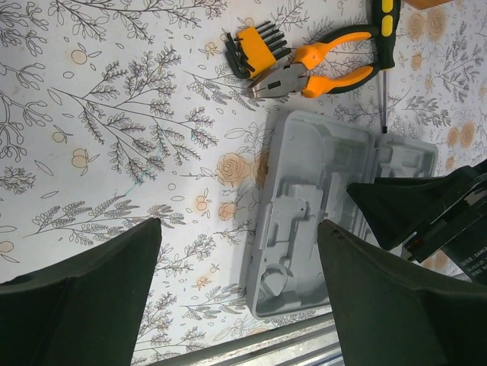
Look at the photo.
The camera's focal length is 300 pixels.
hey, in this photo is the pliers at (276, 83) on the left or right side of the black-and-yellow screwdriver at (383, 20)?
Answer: left
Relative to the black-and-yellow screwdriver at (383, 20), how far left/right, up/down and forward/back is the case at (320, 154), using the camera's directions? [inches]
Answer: left: 2.3 / down: 5.2 / forward: 0.6
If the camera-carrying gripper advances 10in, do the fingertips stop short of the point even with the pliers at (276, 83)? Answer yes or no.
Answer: No.
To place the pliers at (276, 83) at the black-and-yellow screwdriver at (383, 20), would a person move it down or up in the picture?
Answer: up
